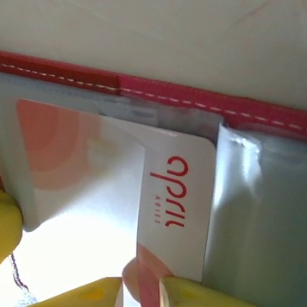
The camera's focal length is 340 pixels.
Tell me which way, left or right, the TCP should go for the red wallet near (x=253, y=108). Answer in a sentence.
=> The lateral correction needed for the red wallet near (x=253, y=108) is to the right.
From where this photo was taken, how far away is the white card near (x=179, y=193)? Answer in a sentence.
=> The depth of the white card near (x=179, y=193) is 3.1 inches.
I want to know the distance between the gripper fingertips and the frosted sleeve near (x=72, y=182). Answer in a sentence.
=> The frosted sleeve near (x=72, y=182) sits 1.5 inches from the gripper's fingertips.
